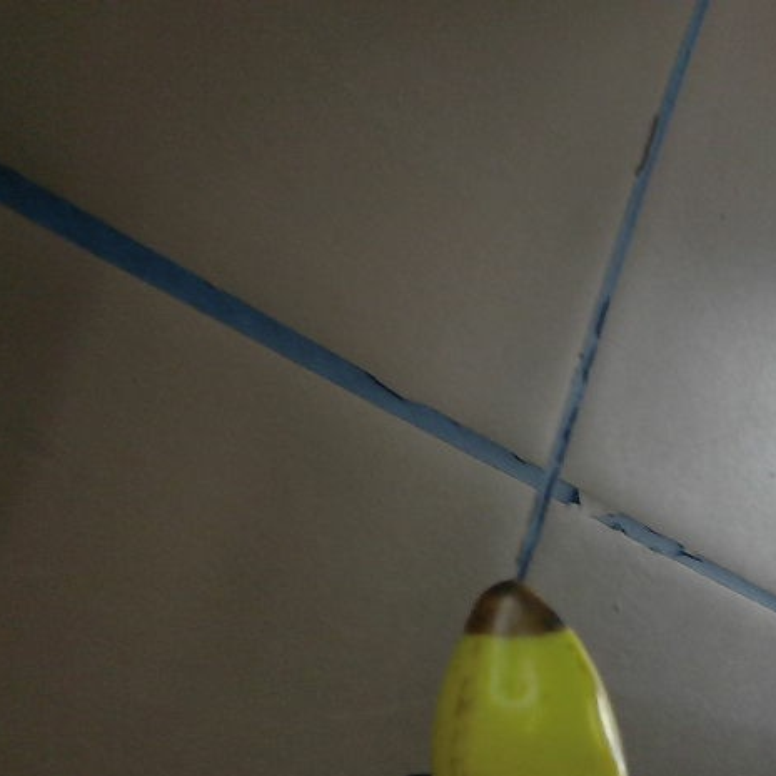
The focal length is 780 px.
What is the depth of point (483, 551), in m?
0.35
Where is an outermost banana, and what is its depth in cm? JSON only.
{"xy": [524, 725], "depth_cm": 12.3}
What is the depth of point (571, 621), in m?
0.39
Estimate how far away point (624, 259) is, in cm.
39.4
